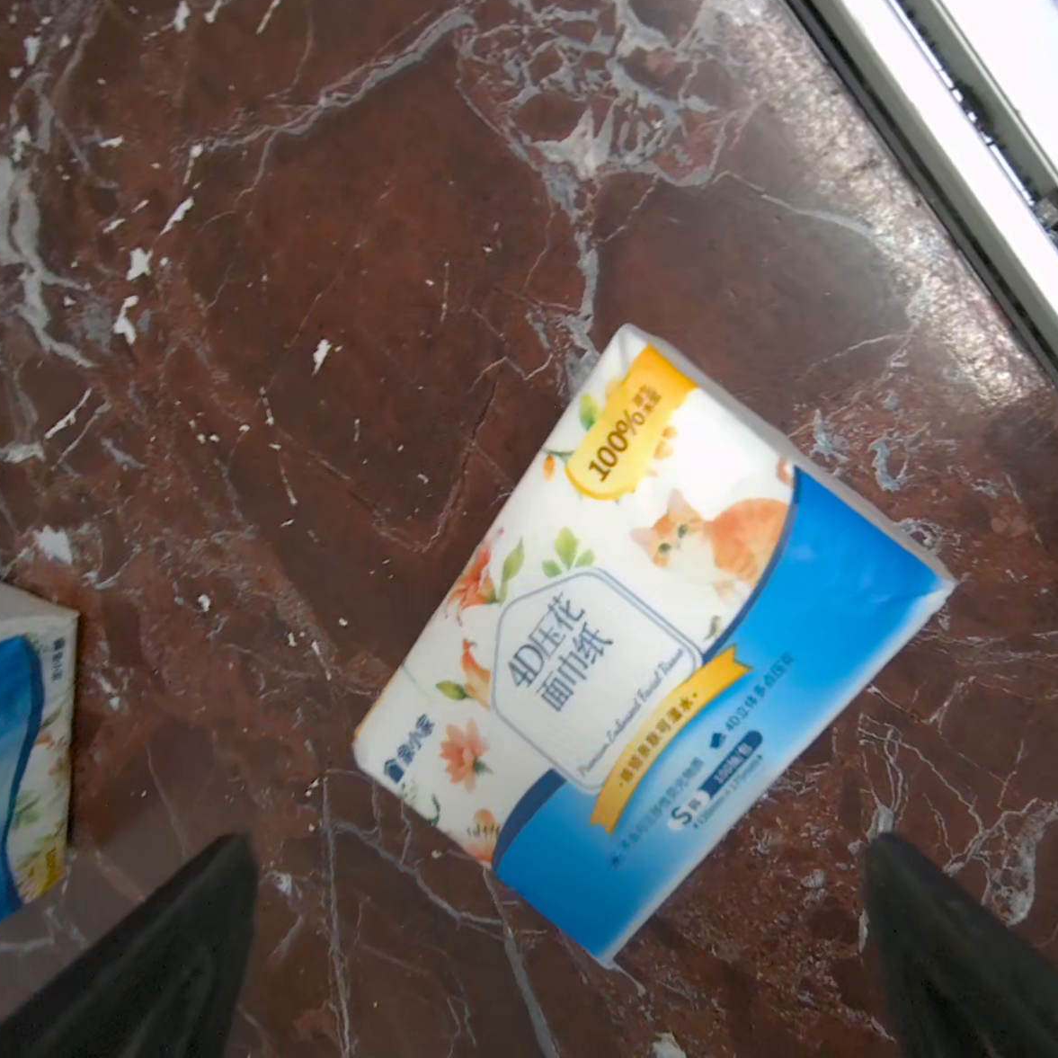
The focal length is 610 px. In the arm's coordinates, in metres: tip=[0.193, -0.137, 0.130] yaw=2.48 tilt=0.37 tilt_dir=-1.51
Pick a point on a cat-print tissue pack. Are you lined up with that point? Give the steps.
Cat-print tissue pack: pixel (687, 595)
Going straight down, the gripper lands at: (624, 705)
Offset right in the image ≈ 0.013 m
Offset up in the image ≈ 0.025 m
Image right, in the arm's axes = (cos(yaw), sin(yaw)) = (cos(2.48), sin(2.48)) = (-0.789, 0.614)
Image up, in the arm's axes = (-sin(yaw), cos(yaw)) = (-0.614, -0.789)
Move = offset right × image right + offset up × image up = 0.013 × (-0.789, 0.614) + 0.025 × (-0.614, -0.789) = (-0.026, -0.012) m
Goal = tip + move = (0.193, -0.137) + (-0.026, -0.012) = (0.167, -0.149) m
Length of the move = √((-0.026)² + (-0.012)²) = 0.029 m
Lined up (within 0.02 m)? 0.029 ≥ 0.02, so no
